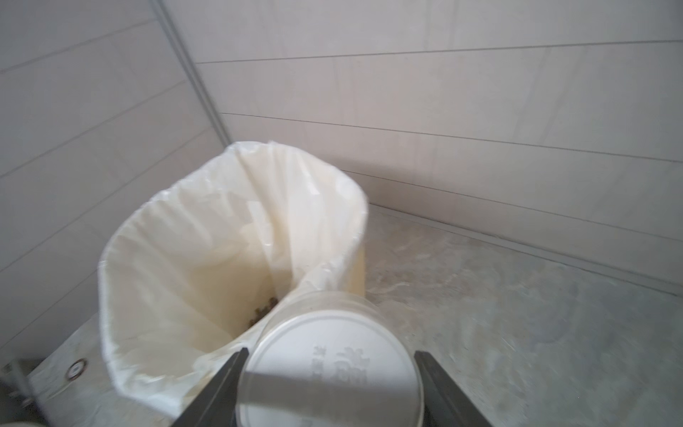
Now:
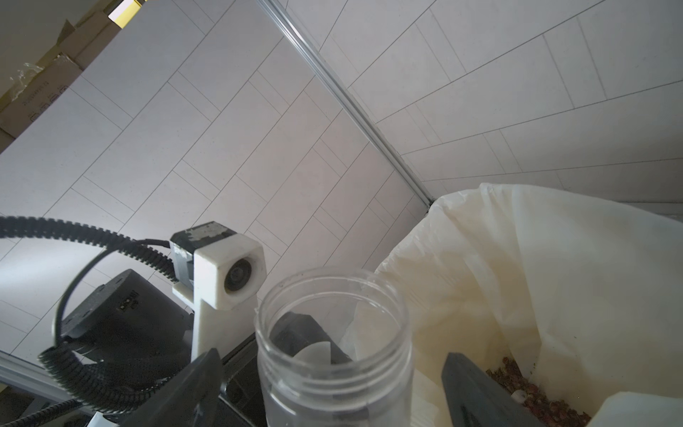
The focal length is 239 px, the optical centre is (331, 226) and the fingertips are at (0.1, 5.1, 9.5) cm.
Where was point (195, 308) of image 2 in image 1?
out of view
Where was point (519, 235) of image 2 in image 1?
[289, 193]
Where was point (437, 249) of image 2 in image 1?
[225, 188]
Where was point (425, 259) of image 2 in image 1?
[212, 197]
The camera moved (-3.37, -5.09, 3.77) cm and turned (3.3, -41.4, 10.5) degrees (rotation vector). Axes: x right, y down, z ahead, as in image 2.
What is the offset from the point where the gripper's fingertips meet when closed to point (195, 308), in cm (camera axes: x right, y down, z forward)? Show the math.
Same point in image 1: out of view, so can't triangulate
Depth ≈ 14.3 cm
Right of the camera ≈ -8.1 cm
Down from the camera ≈ 4.6 cm
Offset = (right, down, depth) - fingertips = (-8.1, 4.6, 14.3) - (0.1, 5.1, 9.5) = (-8.2, -0.5, 4.8) cm
Is that point where the fingertips would close? no
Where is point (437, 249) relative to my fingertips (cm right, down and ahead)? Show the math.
Same point in image 1: (225, 188)
Lens distortion: small, but non-square pixels can throw off triangulation
Depth ≈ 31.4 cm
Right of the camera ≈ 13.9 cm
Down from the camera ≈ 2.8 cm
Offset = (right, down, depth) - fingertips = (13.9, 2.8, 31.4) - (0.1, 5.1, 9.5) = (13.8, -2.3, 21.9) cm
Is that point where the fingertips would close? no
